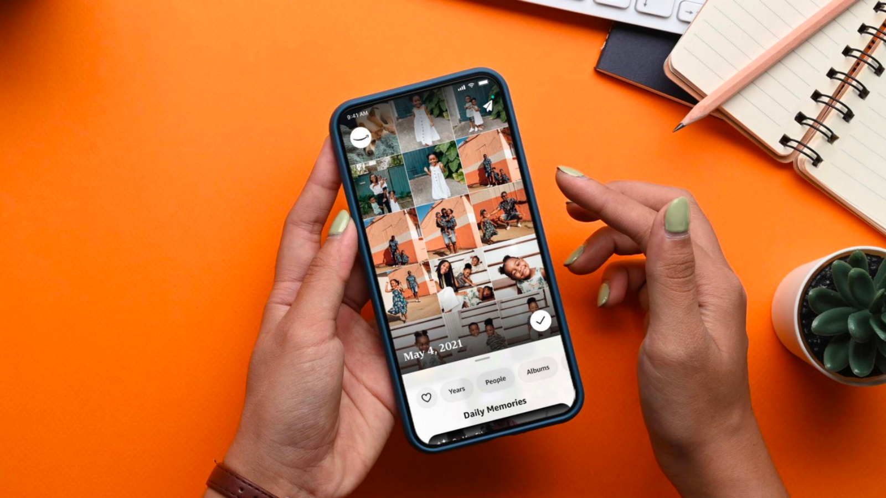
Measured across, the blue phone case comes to 7.7 cm.
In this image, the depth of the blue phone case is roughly 32.3 cm.
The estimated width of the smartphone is 7.6 cm.
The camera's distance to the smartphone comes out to 32.3 cm.
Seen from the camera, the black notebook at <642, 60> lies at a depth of 36.8 cm.
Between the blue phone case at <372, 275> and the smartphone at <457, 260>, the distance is 3.7 cm.
